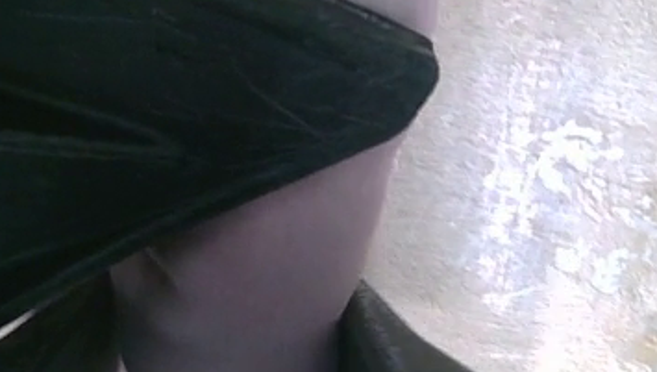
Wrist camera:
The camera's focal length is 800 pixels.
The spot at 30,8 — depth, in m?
The camera is 0.073 metres from the spot at 30,8.
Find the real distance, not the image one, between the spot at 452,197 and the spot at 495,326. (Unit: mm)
Just about 30 millimetres.
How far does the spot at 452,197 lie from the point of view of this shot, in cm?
Depth: 14.7 centimetres.
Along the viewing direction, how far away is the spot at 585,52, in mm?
I'd estimate 136 millimetres.
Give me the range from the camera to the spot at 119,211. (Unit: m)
About 0.094 metres from the camera.
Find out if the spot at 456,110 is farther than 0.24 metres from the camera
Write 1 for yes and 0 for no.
0
